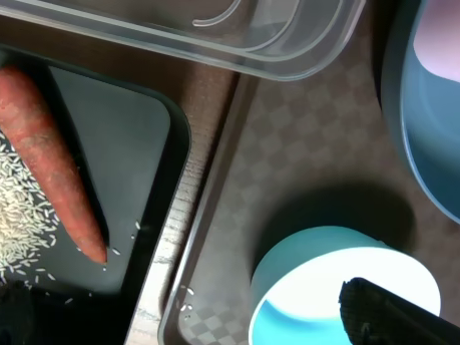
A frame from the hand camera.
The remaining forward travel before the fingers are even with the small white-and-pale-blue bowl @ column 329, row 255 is seven centimetres.
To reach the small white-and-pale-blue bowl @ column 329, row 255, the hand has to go right.
